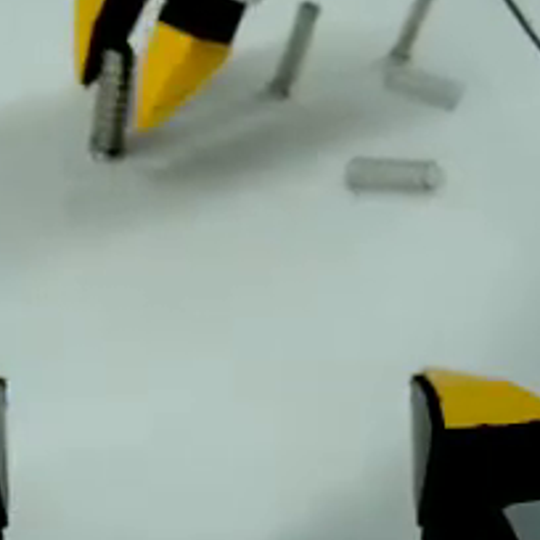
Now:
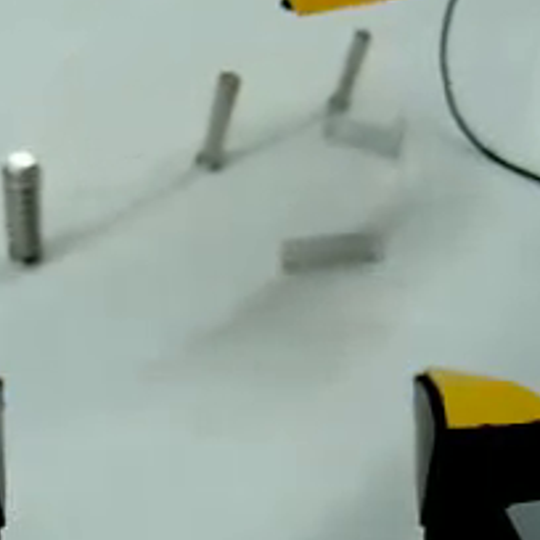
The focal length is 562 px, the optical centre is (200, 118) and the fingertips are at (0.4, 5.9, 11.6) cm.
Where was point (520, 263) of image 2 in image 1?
out of view
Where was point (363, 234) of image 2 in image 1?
[426, 163]
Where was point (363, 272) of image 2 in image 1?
[423, 199]
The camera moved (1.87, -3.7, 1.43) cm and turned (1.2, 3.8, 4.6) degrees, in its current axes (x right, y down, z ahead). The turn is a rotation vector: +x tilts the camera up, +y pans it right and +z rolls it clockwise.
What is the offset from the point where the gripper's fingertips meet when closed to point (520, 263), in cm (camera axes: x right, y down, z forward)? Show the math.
Match in image 1: out of view, so can't triangulate
Depth by eye ≈ 28.7 cm
Right of the camera ≈ 19.0 cm
Down from the camera ≈ 8.6 cm
Offset = (right, down, depth) - fingertips = (19.0, 8.6, 28.7) - (0.4, 5.9, 11.6) = (18.6, 2.7, 17.1) cm
Between the fingers? no
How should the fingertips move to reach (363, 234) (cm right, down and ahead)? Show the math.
Match in image 1: (426, 163)
Lens distortion: noticeable, but triangulation still works here
Corrected for the turn = (426, 163) rotated by (-1.2, -3.8, -4.6) degrees = (387, 157)
Disparity in y = 157 - 234 = -77 px
Pixels from centre = 157 - 118 = 39 px
Depth = (focal length × move down - pixels from centre × move ahead) / disparity = (562 × (-3.7) - 39 × 1.43) / (-77) = (-2079.4 - 55.77) / (-77) = -2135.17 / (-77) = 27.7 cm
Right of the camera ≈ 8.5 cm
Down from the camera ≈ 6.0 cm
Offset = (right, down, depth) - fingertips = (8.5, 6.0, 27.7) - (0.4, 5.9, 11.6) = (8.1, 0.1, 16.1) cm
Between the fingers? no
